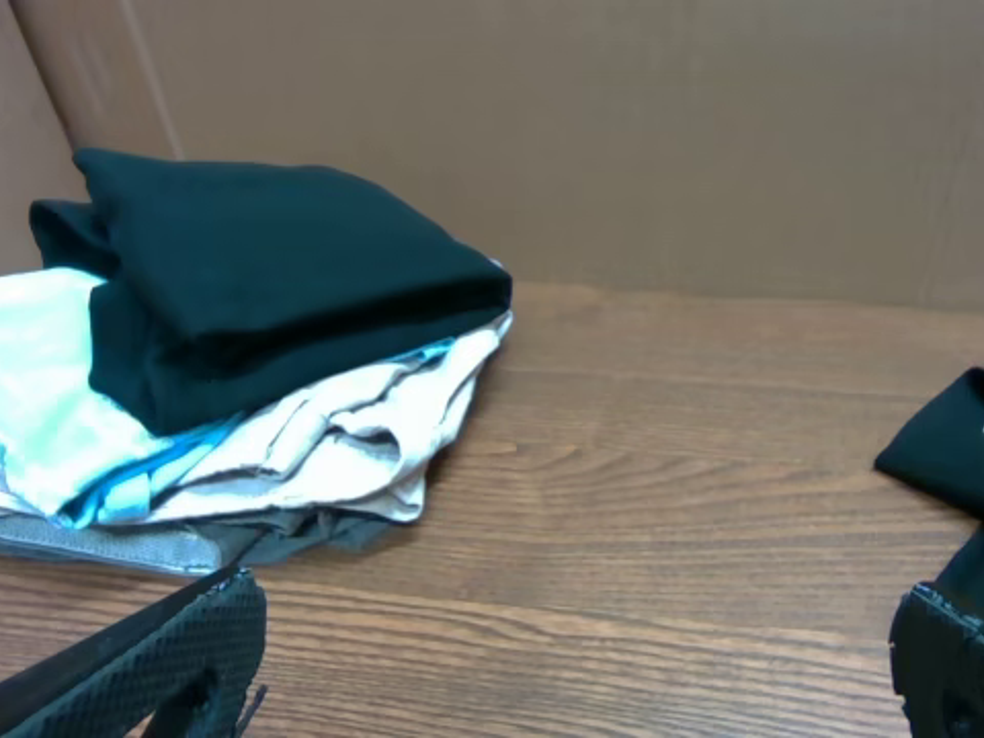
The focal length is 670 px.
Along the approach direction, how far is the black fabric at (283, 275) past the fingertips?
250 millimeters

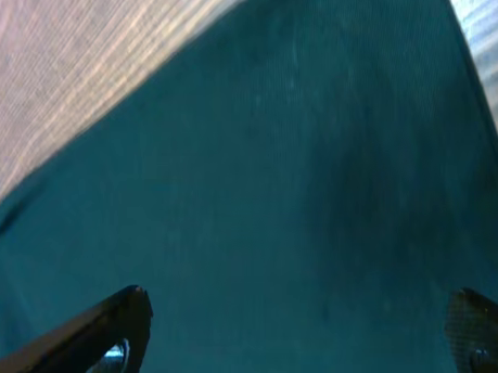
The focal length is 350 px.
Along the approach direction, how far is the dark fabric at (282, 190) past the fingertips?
89 millimeters

